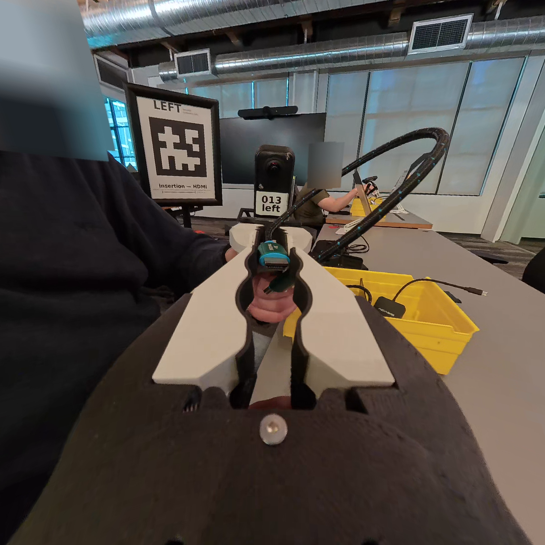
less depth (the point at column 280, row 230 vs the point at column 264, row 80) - the point at column 280, row 230
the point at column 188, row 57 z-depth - 12.7 feet
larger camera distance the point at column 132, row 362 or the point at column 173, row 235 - the point at column 173, row 235
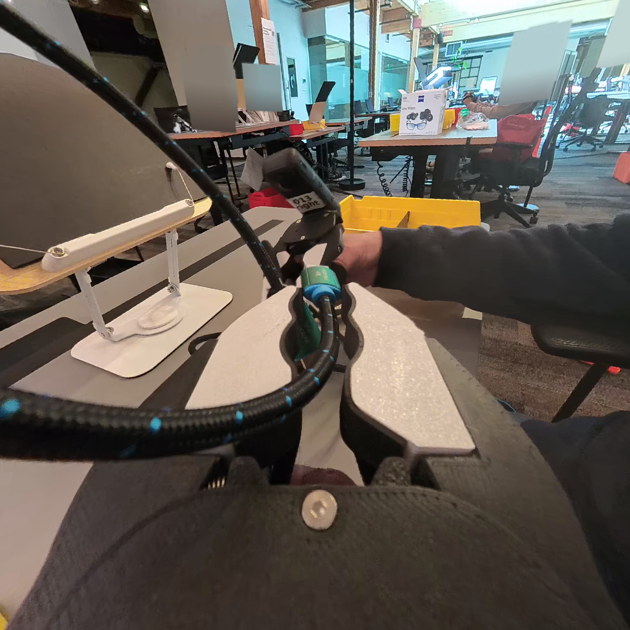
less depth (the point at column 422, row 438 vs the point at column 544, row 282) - the point at column 422, row 438
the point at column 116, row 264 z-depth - 7.1 feet
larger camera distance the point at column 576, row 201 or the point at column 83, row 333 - the point at column 576, row 201
